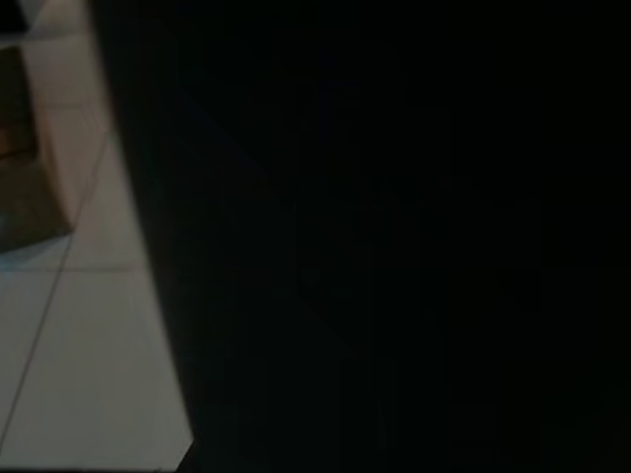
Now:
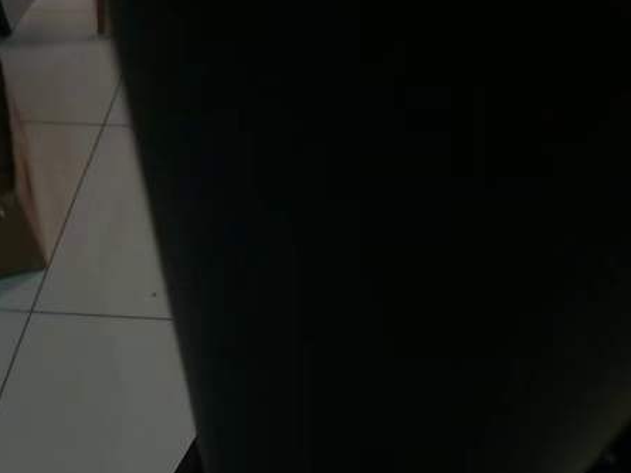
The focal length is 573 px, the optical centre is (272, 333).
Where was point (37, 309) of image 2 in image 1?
[65, 268]
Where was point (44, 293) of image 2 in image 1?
[71, 254]
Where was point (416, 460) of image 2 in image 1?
out of view
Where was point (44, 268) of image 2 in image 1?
[70, 233]
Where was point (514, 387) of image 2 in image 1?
out of view
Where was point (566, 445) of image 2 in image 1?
on the gripper
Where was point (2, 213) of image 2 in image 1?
[29, 179]
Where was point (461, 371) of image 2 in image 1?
out of view
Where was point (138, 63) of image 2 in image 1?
on the gripper
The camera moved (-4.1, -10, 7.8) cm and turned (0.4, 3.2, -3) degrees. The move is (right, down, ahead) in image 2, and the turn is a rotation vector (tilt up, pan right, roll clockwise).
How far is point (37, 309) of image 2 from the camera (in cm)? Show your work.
In image 1: (65, 268)
Lens distortion: small
Without the rotation = (65, 268) rotated by (-0.4, -3.2, 3) degrees = (32, 259)
Disparity in y = 259 - 309 = -50 px
Pixels from centre = 259 - 333 = -74 px
Depth = (focal length × move down - pixels from centre × move ahead) / disparity = (573 × (-10) - (-74) × 7.8) / (-50) = (-5730 - (-577.2)) / (-50) = -5152.8 / (-50) = 103.1 cm
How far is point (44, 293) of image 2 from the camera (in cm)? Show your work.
In image 1: (71, 254)
Lens distortion: small
Without the rotation = (71, 254) rotated by (-0.4, -3.2, 3) degrees = (39, 245)
Disparity in y = 245 - 293 = -48 px
Pixels from centre = 245 - 333 = -88 px
Depth = (focal length × move down - pixels from centre × move ahead) / disparity = (573 × (-10) - (-88) × 7.8) / (-48) = (-5730 - (-686.4)) / (-48) = -5043.6 / (-48) = 105.1 cm
